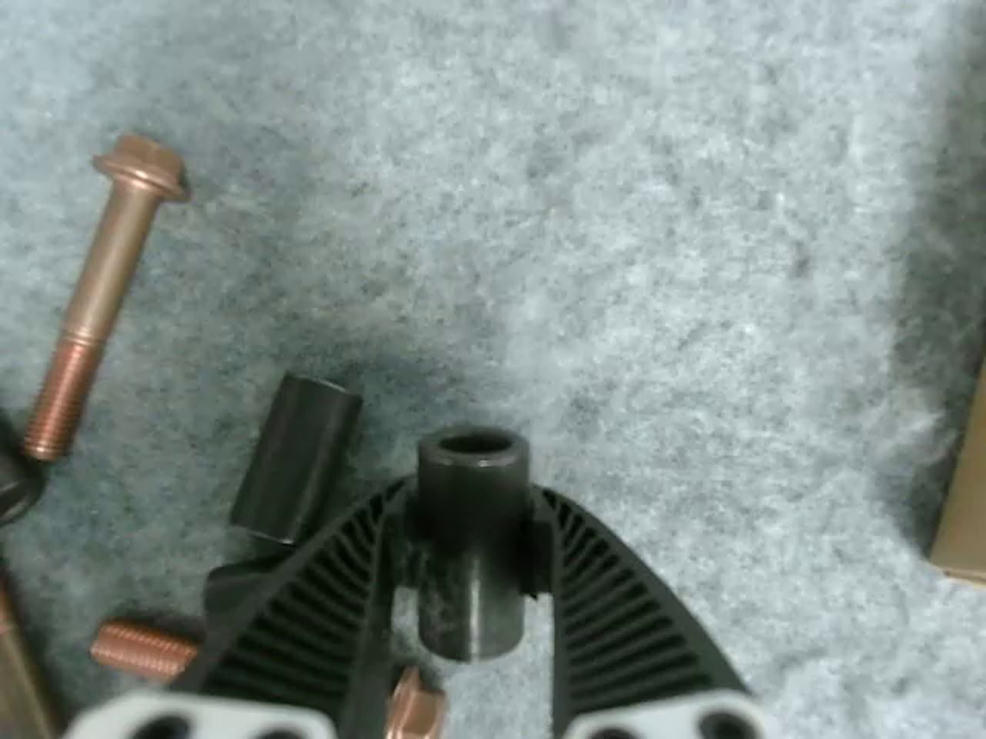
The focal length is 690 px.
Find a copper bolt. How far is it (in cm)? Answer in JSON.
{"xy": [142, 168], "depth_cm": 15.1}
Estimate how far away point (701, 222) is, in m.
0.161
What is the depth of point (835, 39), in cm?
17.2
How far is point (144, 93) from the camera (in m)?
0.170
